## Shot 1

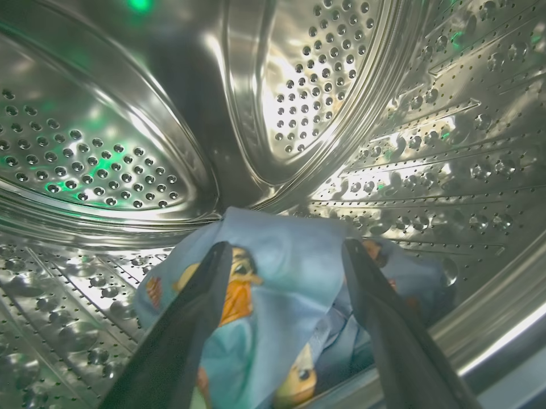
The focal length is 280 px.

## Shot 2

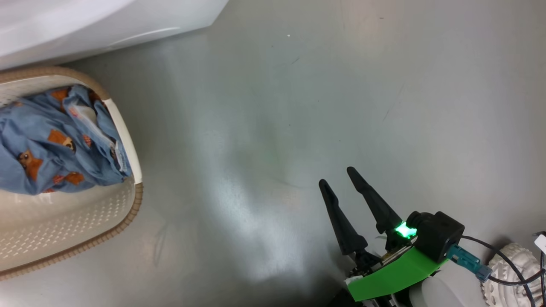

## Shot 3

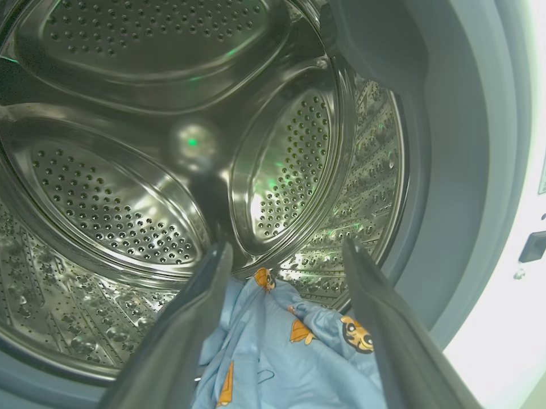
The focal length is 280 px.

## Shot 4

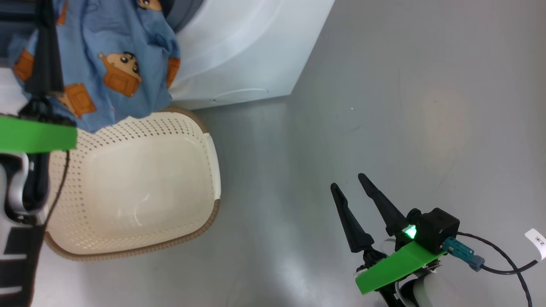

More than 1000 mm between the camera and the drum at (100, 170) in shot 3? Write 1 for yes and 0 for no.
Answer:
0
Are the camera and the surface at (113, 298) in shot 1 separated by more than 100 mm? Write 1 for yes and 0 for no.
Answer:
1
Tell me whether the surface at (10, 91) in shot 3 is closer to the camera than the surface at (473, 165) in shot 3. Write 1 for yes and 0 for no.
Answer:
0
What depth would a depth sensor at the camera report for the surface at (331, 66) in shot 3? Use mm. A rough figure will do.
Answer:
434 mm
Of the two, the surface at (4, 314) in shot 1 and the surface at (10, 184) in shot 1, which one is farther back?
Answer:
the surface at (10, 184) in shot 1
